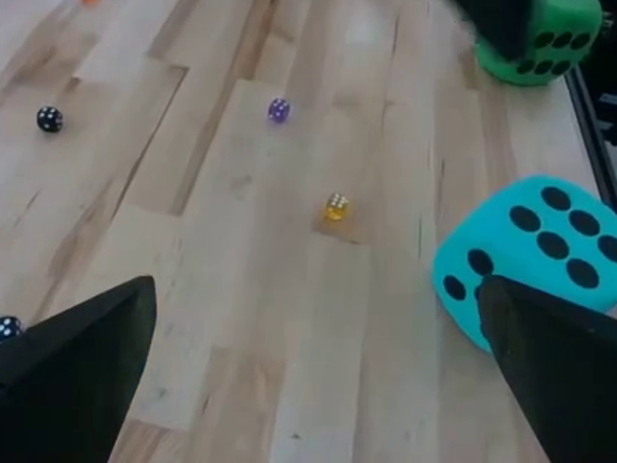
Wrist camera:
Q1. Where do I need to move, side to side and up and down, to be pointing at the green die @ <566, 21>?
[A] right: 24cm, down: 8cm [B] right: 24cm, up: 8cm [C] left: 24cm, down: 8cm [D] left: 24cm, up: 8cm
A1. B

Q2. how far do I still have to push forward to be even with the teal die @ <541, 237>
[A] 78cm [B] 23cm [C] 42cm [D] 12cm
A2. D

Q3. Which side would I find the teal die @ <541, 237> on relative to my fingers, left or right?
[A] left [B] right
A3. B

Q4. How far forward until the jaws are level with the green die @ <566, 21>?
[A] 34cm [B] 20cm [C] 12cm [D] 7cm
A4. A

